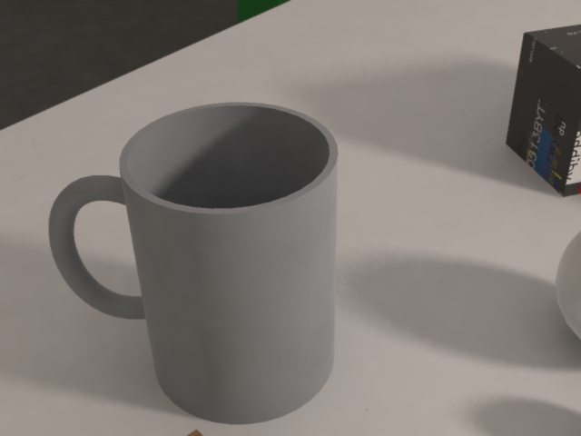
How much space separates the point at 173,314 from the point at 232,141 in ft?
0.259

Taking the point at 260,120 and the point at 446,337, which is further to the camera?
the point at 446,337

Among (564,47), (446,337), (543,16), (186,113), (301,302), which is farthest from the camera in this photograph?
(543,16)

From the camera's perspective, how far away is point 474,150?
1.557 feet

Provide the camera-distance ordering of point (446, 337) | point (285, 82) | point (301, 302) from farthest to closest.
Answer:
1. point (285, 82)
2. point (446, 337)
3. point (301, 302)

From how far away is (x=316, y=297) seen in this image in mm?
285

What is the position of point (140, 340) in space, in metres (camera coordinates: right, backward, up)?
(-0.068, -0.344, -0.055)

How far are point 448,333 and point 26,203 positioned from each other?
247 mm

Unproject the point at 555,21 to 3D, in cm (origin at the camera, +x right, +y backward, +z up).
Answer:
(22.3, -64.6, 16.6)

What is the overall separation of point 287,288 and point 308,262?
0.012 meters

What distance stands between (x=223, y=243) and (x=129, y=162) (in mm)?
53

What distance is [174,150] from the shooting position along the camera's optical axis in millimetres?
308

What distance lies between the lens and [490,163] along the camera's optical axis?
462 mm

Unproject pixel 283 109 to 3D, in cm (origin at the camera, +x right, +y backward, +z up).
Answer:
(-0.3, -30.3, 4.3)

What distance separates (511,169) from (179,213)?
0.880ft

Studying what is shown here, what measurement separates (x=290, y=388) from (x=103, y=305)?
0.284ft

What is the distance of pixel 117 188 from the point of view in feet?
0.940

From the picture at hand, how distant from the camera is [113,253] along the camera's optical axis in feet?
1.301

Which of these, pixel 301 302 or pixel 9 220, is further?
pixel 9 220

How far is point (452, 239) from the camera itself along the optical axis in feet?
1.315

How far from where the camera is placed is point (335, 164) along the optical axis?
0.268m

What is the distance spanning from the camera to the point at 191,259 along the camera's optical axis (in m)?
0.258

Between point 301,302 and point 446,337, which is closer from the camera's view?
point 301,302
